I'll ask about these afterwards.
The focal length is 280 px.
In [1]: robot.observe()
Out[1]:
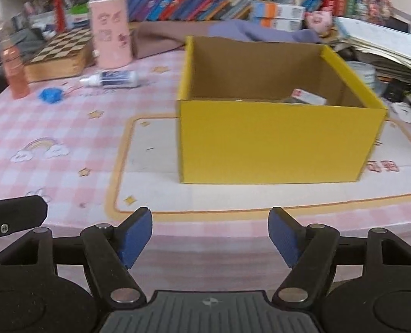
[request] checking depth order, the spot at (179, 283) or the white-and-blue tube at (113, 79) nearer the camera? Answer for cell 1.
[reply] The spot at (179, 283).
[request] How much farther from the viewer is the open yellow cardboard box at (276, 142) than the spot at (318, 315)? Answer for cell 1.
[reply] Approx. 25.7 cm.
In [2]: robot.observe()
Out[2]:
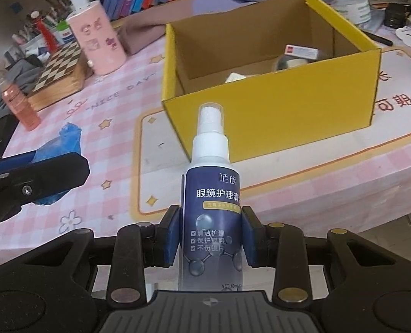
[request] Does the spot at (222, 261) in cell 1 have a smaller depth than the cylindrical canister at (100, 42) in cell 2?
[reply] Yep.
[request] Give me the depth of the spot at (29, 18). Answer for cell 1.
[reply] Approx. 78.8 cm.
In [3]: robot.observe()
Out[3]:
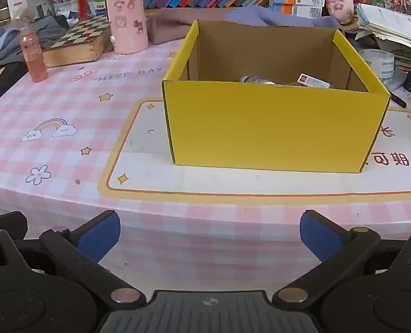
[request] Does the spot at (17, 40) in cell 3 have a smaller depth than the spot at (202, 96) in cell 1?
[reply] Nope.
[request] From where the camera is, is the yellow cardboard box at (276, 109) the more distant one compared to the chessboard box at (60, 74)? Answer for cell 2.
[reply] Nope.
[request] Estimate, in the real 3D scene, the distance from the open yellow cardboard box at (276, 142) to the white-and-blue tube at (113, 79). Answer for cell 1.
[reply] Approx. 35.9 cm.
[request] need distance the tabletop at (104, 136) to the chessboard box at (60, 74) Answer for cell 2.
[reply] Approx. 26.8 cm.
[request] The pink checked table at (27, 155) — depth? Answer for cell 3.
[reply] Approx. 38.2 cm.
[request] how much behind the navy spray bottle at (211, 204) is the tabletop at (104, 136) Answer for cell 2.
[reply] Approx. 33.7 cm.
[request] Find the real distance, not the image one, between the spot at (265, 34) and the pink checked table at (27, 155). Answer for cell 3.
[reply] Approx. 42.8 cm.
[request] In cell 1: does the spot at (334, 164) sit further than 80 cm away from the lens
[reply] Nope.
